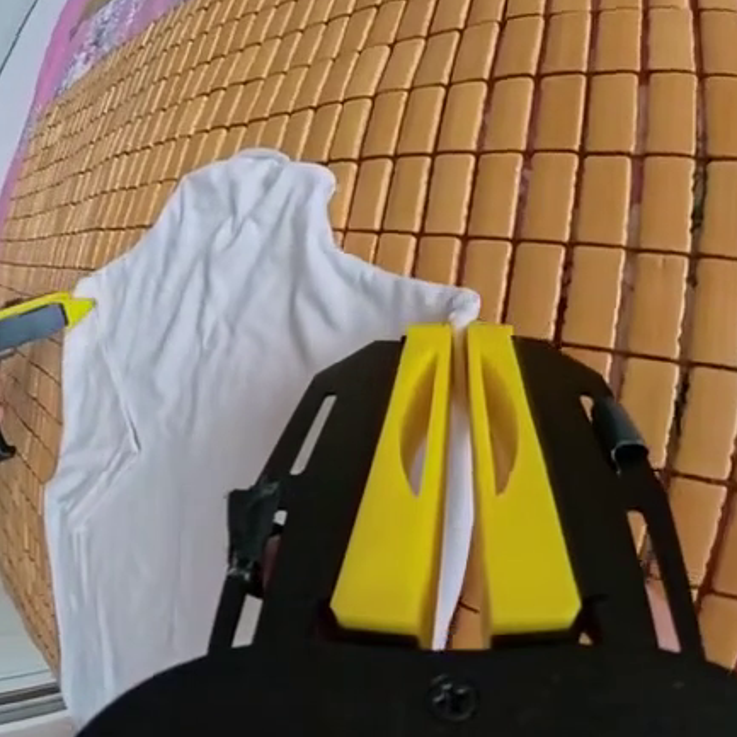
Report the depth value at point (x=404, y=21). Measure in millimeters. 233 mm
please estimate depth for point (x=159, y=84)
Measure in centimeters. 40.8 cm
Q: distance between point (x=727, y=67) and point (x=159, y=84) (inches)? 19.0 in
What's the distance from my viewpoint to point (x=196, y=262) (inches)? 12.2 in
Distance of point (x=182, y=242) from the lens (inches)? 12.6 in
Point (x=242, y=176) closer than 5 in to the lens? nope
